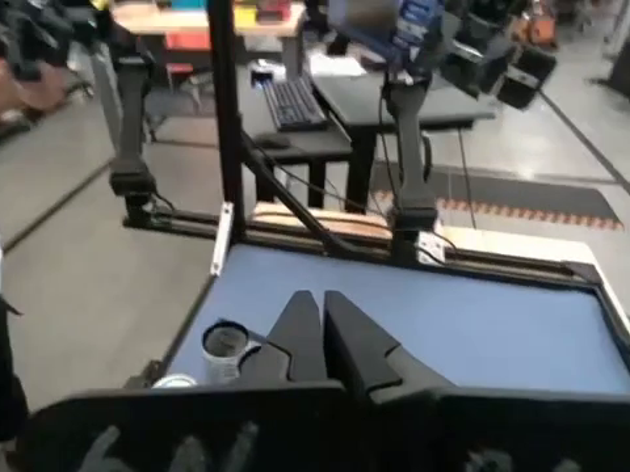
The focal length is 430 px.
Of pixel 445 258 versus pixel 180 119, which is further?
pixel 180 119

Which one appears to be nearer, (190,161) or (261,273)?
(261,273)

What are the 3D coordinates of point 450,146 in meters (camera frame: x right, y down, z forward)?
(1.049, -0.701, 3.385)

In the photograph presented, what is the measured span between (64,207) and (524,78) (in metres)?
2.73

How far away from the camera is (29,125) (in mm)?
3504

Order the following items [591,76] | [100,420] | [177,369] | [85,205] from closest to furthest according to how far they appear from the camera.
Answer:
1. [100,420]
2. [177,369]
3. [85,205]
4. [591,76]

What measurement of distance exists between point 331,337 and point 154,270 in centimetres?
219.2

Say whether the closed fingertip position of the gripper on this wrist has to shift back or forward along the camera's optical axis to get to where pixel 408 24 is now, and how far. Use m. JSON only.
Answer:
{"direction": "forward", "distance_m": 0.422}

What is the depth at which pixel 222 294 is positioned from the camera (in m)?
0.80

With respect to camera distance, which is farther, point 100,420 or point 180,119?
point 180,119

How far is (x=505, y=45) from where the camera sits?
50.0cm

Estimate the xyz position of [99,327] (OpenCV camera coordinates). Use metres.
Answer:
(-0.953, 0.402, 1.787)

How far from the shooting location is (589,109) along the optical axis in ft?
13.67

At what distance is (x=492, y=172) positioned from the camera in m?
3.02

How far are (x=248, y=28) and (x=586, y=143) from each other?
2.75 metres

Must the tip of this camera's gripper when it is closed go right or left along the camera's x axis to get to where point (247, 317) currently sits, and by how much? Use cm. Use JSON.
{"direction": "left", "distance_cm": 12.5}

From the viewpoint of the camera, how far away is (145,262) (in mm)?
2154

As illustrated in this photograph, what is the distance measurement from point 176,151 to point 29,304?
66.32 inches

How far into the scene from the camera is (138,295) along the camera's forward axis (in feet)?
6.44

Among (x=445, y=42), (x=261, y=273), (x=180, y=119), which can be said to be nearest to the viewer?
(x=445, y=42)

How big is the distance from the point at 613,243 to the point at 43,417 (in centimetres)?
285.4

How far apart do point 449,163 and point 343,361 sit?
128.27 inches

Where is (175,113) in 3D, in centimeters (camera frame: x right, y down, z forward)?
(-130.0, -113.6, 382.0)

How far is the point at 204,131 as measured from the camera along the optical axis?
354.5cm

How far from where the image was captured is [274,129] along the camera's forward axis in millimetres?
1415

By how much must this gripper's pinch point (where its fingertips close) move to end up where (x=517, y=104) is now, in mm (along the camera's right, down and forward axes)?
(242, -179, 421)

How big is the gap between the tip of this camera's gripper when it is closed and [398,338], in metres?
0.66
